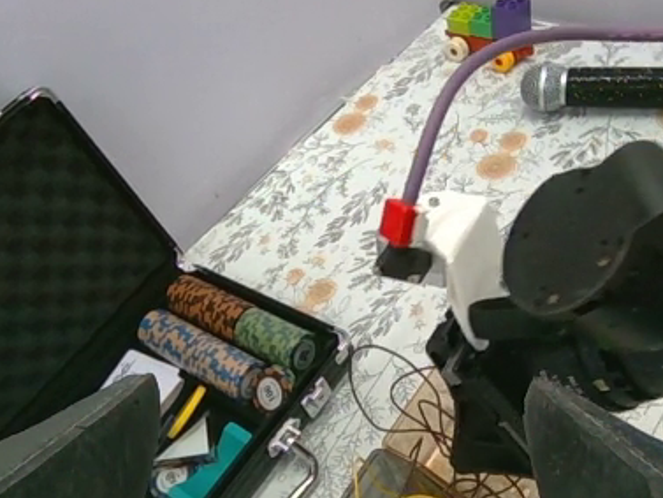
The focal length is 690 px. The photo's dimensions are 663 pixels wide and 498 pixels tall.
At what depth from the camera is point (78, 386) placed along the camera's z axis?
629 mm

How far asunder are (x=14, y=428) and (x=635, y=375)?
0.530m

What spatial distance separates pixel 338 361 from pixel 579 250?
34.9 cm

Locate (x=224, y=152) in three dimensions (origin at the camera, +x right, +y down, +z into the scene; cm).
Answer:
(-11.9, -10.6, 78.2)

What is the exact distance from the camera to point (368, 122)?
825mm

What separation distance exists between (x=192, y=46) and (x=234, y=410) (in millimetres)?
371

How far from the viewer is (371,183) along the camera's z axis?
74.7 centimetres

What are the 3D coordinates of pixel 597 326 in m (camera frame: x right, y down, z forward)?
(0.096, 0.028, 0.244)

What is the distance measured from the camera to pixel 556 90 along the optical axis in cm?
70.9

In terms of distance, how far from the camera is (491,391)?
32.3cm

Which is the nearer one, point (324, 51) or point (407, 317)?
point (407, 317)

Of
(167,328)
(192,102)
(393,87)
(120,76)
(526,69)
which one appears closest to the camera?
(167,328)

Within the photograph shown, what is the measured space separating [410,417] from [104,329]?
323mm

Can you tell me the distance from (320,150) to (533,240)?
57.4 centimetres

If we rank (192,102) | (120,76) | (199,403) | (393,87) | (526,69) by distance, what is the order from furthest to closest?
(393,87), (526,69), (192,102), (120,76), (199,403)

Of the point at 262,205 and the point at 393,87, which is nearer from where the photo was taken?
the point at 262,205

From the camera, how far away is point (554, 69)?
2.341 feet

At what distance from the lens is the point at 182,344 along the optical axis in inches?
23.88

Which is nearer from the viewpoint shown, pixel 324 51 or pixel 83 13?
pixel 83 13

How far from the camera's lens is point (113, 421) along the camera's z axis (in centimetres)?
12.0

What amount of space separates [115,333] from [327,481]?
0.848ft

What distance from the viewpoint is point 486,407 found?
0.347 m

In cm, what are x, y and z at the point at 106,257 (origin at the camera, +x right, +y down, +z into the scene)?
(-20.9, 0.9, 64.9)
